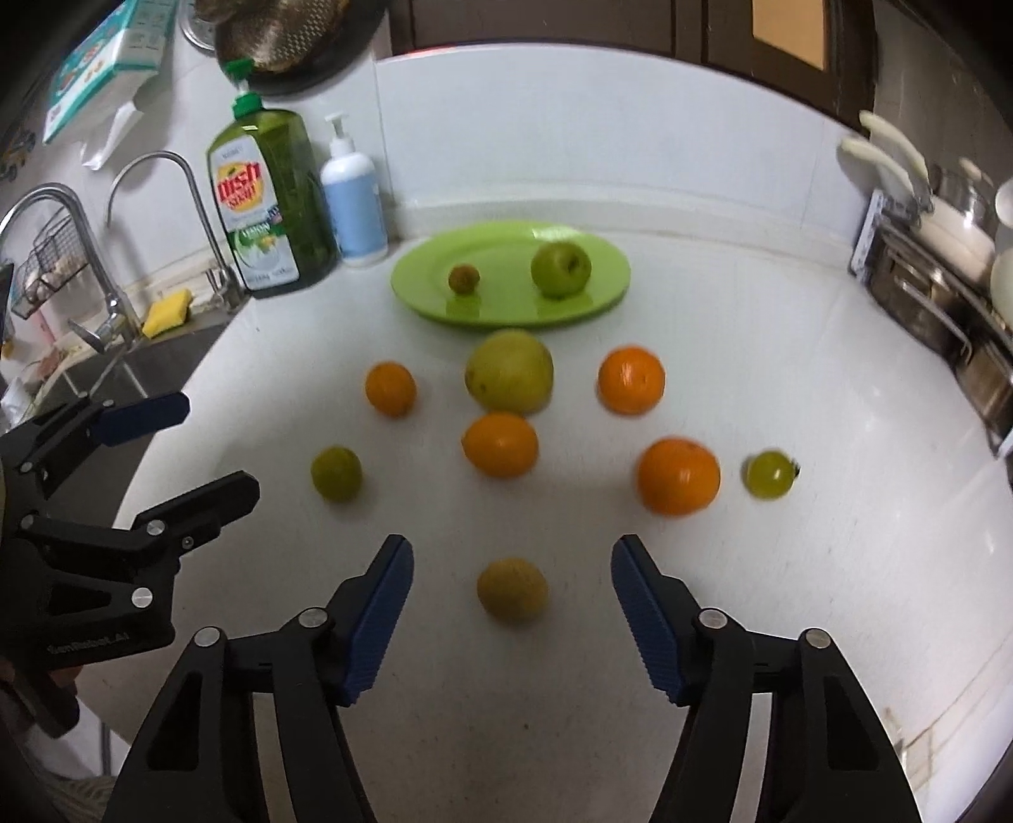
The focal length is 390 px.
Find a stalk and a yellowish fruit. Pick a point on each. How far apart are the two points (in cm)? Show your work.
Stalk: pixel (797, 471), depth ≈ 17.8 cm
Yellowish fruit: pixel (513, 590), depth ≈ 14.7 cm
Offset in the image plane ≈ 16.6 cm
Depth offset = 17.8 - 14.7 = 3.1 cm
Straight-line distance = √(offset in the image plane² + depth offset²) = √(16.6² + 3.1²) = 16.9 cm
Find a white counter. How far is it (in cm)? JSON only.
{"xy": [760, 304], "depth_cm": 33.2}
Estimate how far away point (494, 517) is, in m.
0.19
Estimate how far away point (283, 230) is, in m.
0.32
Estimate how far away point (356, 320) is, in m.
0.32
